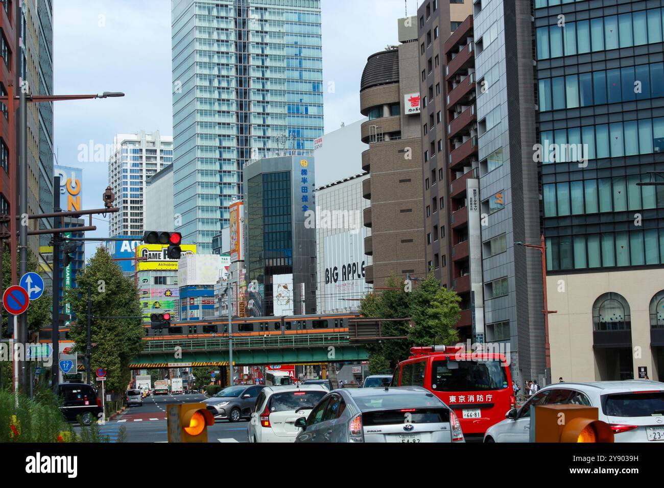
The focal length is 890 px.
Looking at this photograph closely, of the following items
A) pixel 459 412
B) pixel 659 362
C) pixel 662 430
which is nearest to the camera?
pixel 662 430

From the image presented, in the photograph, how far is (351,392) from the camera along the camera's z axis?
11.9 meters

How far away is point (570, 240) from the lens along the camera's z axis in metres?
61.2

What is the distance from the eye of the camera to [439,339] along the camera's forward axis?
66.6 metres

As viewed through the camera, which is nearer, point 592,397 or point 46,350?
point 592,397

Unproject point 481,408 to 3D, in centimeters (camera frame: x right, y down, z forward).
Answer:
(316, 347, 1888)

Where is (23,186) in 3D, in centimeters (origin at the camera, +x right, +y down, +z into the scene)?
(-764, -144, 2216)

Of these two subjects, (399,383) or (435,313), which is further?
(435,313)

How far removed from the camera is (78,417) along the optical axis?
43.7 ft

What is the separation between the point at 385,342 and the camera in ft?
244

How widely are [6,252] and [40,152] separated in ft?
115

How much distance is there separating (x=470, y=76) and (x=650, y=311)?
26320mm

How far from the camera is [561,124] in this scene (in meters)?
61.8

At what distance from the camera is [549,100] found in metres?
62.4

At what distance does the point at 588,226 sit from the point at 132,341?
108 ft

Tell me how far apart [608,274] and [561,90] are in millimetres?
13220

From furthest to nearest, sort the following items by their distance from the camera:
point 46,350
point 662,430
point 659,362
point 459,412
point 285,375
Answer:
point 285,375, point 659,362, point 46,350, point 459,412, point 662,430

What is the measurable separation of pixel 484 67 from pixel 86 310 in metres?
36.1

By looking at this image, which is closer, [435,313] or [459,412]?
[459,412]

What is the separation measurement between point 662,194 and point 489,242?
16.3 meters

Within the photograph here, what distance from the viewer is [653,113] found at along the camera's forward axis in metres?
58.9

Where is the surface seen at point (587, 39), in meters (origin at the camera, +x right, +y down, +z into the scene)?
(17.56, -14.06, 61.41)

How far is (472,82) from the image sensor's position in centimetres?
7431
